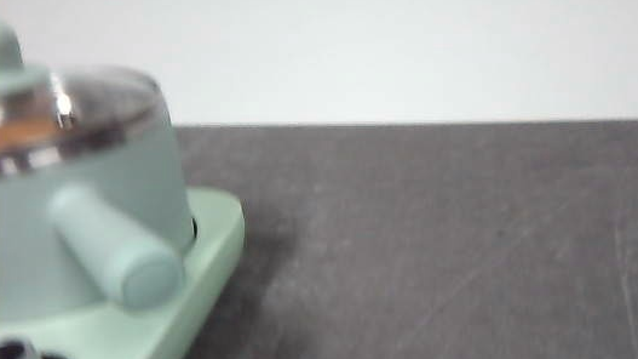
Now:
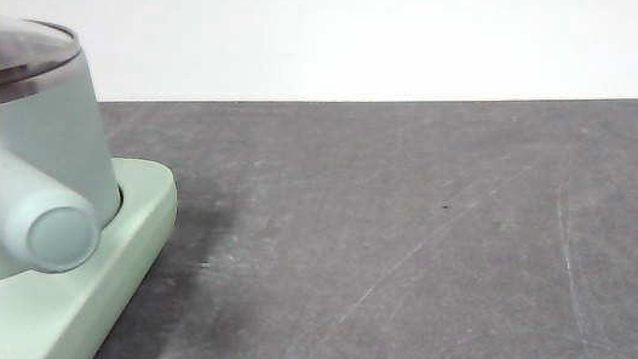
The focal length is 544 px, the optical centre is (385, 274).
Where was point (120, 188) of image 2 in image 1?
[194, 220]
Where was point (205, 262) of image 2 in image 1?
[269, 287]
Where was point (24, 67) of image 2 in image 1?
[114, 117]
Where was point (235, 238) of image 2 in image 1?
[296, 264]
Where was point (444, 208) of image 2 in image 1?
[500, 234]
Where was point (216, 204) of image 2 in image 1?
[278, 229]
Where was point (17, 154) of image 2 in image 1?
[109, 195]
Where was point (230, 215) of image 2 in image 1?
[292, 240]
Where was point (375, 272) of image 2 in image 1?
[431, 300]
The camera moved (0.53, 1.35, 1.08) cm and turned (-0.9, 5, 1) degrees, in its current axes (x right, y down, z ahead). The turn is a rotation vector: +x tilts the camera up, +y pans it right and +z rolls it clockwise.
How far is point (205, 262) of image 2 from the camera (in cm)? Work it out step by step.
Same point in image 1: (269, 287)
Lens distortion: small
Without the rotation = (269, 287) rotated by (0.9, -5, -1) degrees = (219, 281)
Disparity in y = 281 - 262 = 19 px
Pixels from centre = 281 - 274 = 7 px
Depth = (focal length × move down - pixels from centre × move ahead) / disparity = (544 × 1.35 - 7 × 1.08) / 19 = (734.4 - 7.56) / 19 = 726.84 / 19 = 38.3 cm
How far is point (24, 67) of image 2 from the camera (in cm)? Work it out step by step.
Same point in image 1: (114, 117)
Lens distortion: small
Without the rotation = (114, 117) rotated by (0.9, -5, -1) degrees = (47, 105)
Disparity in y = 105 - 67 = 38 px
Pixels from centre = 105 - 274 = -169 px
Depth = (focal length × move down - pixels from centre × move ahead) / disparity = (544 × 1.35 - (-169) × 1.08) / 38 = (734.4 - (-182.52)) / 38 = 916.92 / 38 = 24.1 cm
